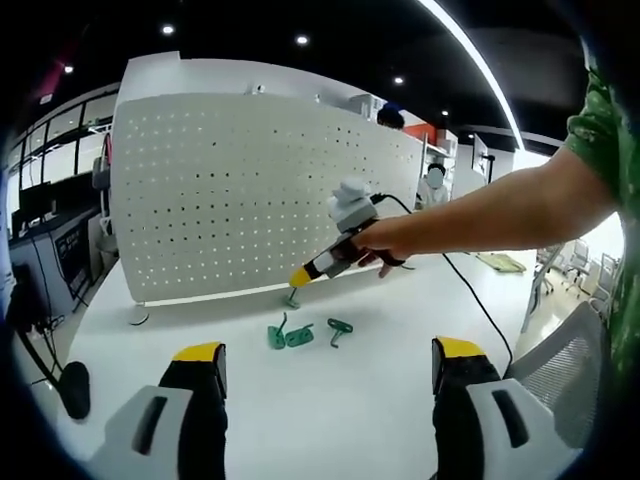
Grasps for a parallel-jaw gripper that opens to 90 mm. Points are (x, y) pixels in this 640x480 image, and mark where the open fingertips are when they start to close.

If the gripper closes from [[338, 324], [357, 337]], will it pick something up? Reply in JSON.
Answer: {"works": false, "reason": "finger_hits_object"}

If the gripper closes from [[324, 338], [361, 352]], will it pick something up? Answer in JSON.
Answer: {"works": false, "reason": "misses"}

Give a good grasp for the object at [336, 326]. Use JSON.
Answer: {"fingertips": [[331, 337], [345, 320]]}

